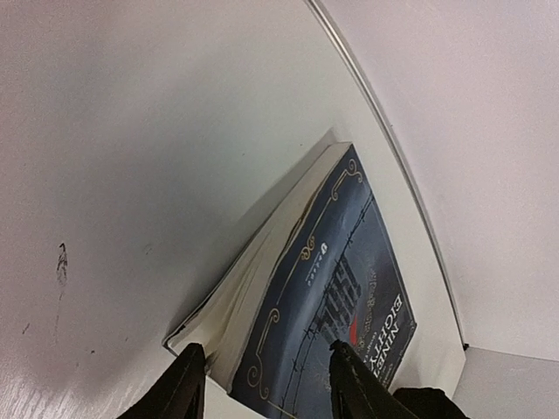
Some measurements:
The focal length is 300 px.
Query: distance from camera to the spot at pixel (57,400)? Give it in mm. Reply in plain English.
Result: Its depth is about 77 mm.
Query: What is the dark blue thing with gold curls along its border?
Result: A book
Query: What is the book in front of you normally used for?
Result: Reading
Query: If I'm looking through this camera, how far away is the spot at pixel (188,367)? Give it in mm. Reply in plain English.
Result: 73 mm.
Query: So how far away from us is the blue book at (332,288) in this picture? Give it in mm. Reply in plain English.
Result: Looks like 155 mm.
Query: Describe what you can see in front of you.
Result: A dark blue paperback with decorative gold lines on its cover is resting on a pale surface with a few dark marks. A thin strip or edge runs past it, with another plain pale surface beyond. Your dark gripper fingers are at the bottom of the view, close to the book.
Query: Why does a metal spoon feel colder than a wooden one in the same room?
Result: Metal conducts heat away from your hand faster than wood does.
